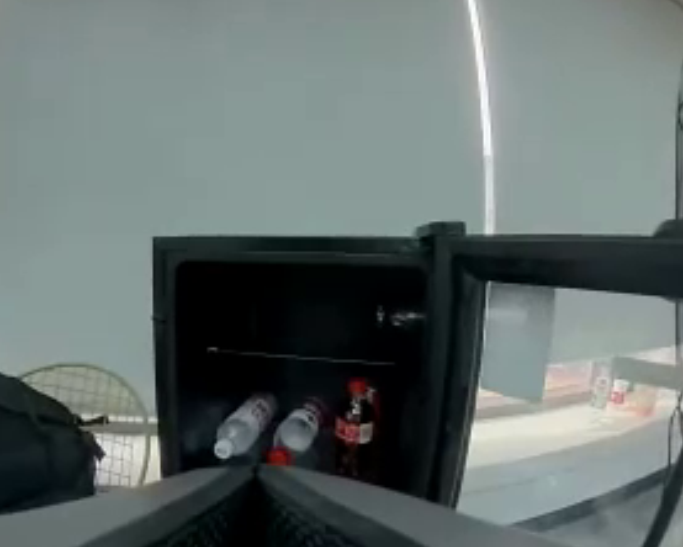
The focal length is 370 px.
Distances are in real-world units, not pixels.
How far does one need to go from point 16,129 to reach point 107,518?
143.5 cm

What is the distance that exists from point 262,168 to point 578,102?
1328 mm

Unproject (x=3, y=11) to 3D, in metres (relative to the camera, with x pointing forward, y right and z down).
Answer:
(0.854, -1.173, -1.007)

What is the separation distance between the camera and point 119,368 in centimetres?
105.4

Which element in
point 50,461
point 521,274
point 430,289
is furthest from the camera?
point 50,461

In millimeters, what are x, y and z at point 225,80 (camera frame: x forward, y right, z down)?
(1085, -349, -627)

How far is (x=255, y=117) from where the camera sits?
111.5 cm

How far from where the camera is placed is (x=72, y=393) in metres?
0.879

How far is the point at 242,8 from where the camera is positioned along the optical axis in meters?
1.082

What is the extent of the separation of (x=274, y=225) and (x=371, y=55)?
0.673 m

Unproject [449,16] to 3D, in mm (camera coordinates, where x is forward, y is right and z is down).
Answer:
(1264, 439, -949)

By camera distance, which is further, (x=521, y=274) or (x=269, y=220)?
(x=269, y=220)

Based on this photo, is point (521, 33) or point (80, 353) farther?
point (521, 33)

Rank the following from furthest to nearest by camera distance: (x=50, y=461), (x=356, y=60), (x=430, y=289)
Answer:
(x=356, y=60) > (x=50, y=461) > (x=430, y=289)

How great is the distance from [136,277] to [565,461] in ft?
5.563

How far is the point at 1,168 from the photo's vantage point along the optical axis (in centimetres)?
90.7

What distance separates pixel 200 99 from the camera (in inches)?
42.11

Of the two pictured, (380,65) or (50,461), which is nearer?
(50,461)

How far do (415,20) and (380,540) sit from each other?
153.1 cm

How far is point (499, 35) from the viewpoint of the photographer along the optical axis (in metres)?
1.319

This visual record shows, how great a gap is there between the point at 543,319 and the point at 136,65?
128.8cm

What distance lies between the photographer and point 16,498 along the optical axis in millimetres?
500

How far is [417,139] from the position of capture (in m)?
1.251
